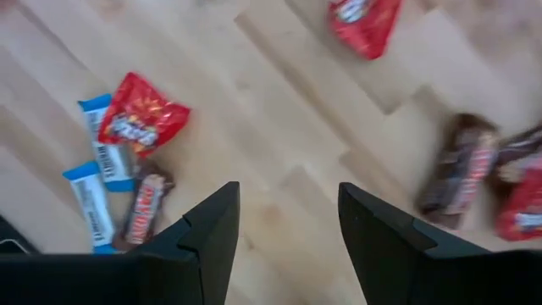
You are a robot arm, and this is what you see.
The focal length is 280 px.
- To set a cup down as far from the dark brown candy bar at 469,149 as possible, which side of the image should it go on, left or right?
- Left
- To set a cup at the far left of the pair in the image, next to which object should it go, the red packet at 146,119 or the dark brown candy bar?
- The red packet
